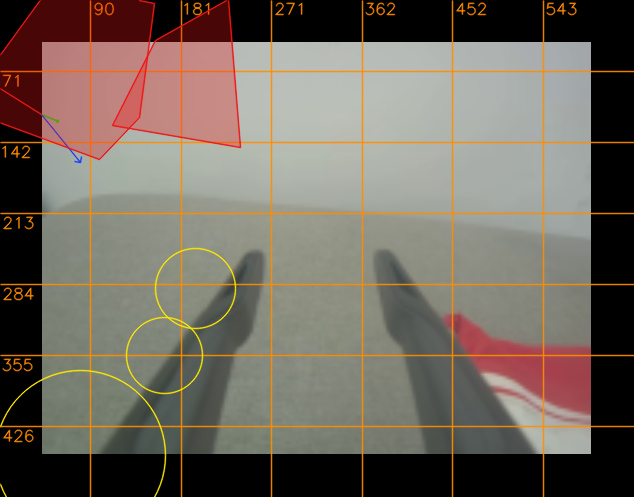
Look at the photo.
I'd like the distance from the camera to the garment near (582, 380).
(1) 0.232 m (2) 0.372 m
(1)
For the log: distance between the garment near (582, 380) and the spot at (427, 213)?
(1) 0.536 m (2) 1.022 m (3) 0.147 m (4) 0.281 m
(1)
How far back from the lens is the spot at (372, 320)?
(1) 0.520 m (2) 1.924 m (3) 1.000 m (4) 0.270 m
(4)
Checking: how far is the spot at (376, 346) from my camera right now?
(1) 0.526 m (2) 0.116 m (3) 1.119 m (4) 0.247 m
(4)
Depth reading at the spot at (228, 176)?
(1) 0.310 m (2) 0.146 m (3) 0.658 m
(3)
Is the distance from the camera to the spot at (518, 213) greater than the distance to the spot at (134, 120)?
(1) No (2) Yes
(2)
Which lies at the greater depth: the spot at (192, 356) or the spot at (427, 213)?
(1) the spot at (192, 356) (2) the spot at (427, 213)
(2)
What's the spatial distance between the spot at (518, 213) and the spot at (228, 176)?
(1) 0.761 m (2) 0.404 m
(1)
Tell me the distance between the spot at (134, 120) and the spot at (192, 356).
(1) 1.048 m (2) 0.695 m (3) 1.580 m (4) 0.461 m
(2)
